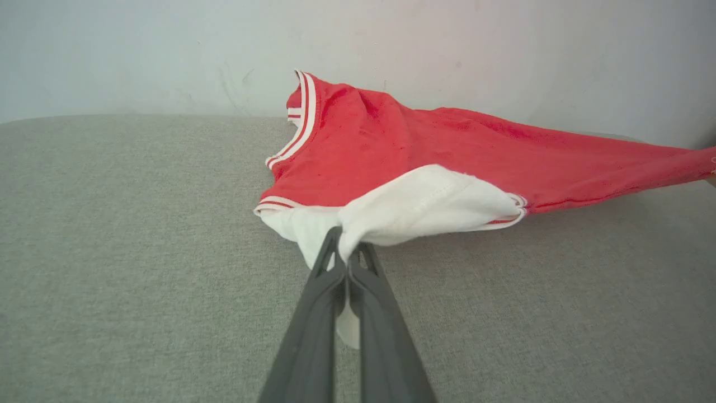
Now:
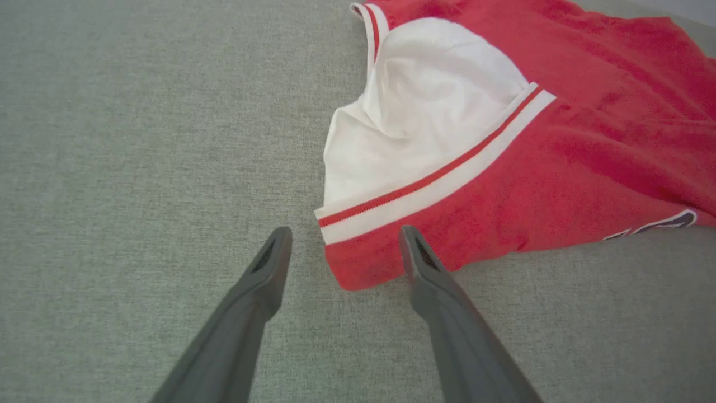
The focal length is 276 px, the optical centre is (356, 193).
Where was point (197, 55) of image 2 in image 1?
[163, 300]
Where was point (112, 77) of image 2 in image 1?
[67, 343]
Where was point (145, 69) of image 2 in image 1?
[104, 328]
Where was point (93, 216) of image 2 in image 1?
out of view
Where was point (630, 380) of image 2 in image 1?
out of view
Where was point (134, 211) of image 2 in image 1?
out of view
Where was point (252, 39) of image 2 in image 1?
[222, 269]
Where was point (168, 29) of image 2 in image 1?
[132, 265]
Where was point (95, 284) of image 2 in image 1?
out of view
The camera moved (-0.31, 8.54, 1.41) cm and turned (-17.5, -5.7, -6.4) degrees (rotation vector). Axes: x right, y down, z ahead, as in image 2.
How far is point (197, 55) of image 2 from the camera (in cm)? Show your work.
Match in image 1: (163, 300)
Lens distortion: small
Without the rotation = (163, 300) rotated by (17.5, 5.7, 6.4) degrees = (205, 190)
Disparity in y = 190 - 55 = 135 px
Pixels from centre = 190 - 193 = -3 px
Depth = (focal length * move down - pixels from centre * move ahead) / disparity = (276 * 8.54 - (-3) * 1.41) / 135 = (2357.04 - (-4.23)) / 135 = 2361.27 / 135 = 17.5 cm
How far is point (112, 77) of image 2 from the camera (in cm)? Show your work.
Match in image 1: (67, 343)
Lens distortion: too large to triangulate
Depth by eye ~ 15.7 cm
